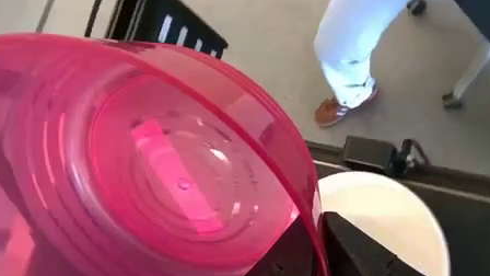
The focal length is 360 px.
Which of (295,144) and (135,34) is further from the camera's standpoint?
(135,34)

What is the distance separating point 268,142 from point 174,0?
59.2 centimetres

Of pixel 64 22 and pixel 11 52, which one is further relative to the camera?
pixel 64 22

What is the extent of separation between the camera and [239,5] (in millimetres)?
1491

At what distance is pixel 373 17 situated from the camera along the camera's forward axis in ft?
2.41

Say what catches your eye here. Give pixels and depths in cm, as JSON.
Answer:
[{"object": "cream-white bowl", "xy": [385, 218], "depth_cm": 29.9}]

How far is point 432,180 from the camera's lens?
0.32 m

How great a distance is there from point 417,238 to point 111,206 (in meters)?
0.23

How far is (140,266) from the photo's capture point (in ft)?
0.48

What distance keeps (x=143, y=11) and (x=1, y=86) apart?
503mm

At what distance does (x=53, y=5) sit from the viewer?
2.11m

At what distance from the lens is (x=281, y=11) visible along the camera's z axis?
136.9 cm

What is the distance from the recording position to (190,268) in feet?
0.47

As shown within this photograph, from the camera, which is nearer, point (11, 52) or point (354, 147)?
point (11, 52)

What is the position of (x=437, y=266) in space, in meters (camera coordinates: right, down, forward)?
(0.145, 0.097, 0.245)

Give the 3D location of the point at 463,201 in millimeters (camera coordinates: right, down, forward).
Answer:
(201, 57, 301)

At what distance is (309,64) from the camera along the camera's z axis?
123.6 cm

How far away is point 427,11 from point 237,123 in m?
1.15
